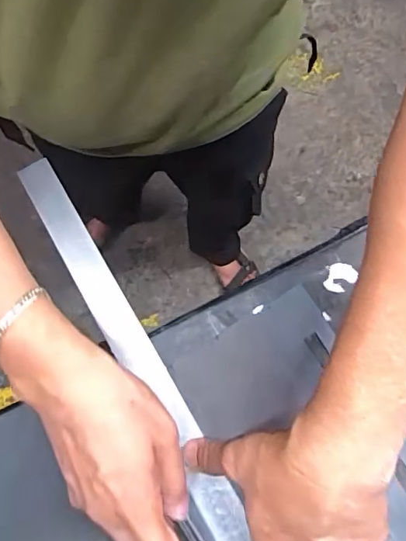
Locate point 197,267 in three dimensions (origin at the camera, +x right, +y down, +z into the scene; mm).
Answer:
(-16, -18, 1323)

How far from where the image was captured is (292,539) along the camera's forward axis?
1.030 feet

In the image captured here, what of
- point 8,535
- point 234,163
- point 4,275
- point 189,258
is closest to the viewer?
point 4,275

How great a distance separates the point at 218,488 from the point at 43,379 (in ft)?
0.564

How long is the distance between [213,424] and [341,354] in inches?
6.64

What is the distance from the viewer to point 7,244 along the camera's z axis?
31.3 centimetres

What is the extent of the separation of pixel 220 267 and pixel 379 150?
0.595 m

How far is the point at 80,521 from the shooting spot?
0.393 meters

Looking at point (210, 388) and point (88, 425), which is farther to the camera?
point (210, 388)

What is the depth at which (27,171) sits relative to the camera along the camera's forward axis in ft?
1.405

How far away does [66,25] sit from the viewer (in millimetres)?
240

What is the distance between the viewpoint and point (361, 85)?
1.402m

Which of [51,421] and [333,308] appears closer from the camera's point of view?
[51,421]

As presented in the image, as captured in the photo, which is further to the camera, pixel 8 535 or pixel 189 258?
pixel 189 258

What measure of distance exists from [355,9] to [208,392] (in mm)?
1521

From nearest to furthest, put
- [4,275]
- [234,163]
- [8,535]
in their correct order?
[4,275] < [8,535] < [234,163]

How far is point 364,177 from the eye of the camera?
1.353m

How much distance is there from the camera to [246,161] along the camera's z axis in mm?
757

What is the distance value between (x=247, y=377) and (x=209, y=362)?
0.105ft

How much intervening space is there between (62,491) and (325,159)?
1182 mm

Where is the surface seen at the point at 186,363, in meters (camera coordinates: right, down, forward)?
(-0.014, 0.072, 0.406)

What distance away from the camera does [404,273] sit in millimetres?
227

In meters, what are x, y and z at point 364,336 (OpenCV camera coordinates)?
(0.079, 0.030, 0.245)
